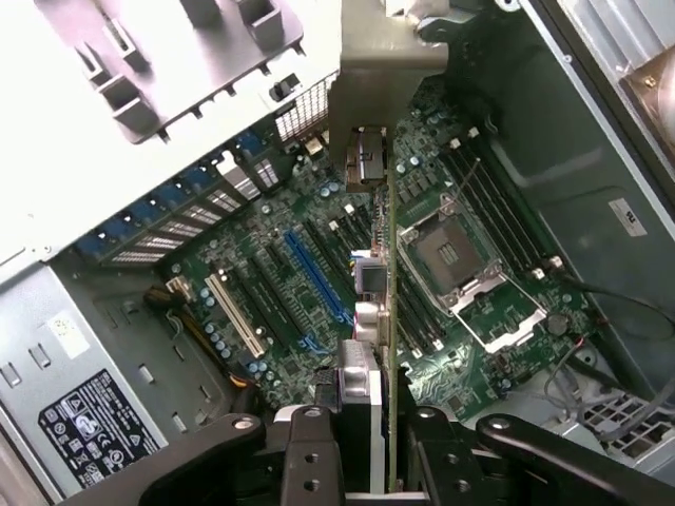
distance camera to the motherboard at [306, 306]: 39.2 centimetres.
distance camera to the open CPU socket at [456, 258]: 39.6 centimetres.
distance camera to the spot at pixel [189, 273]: 38.9 centimetres.
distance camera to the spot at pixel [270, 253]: 38.2 centimetres.
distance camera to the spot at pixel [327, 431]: 9.7 centimetres.
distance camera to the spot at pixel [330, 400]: 12.4 centimetres.
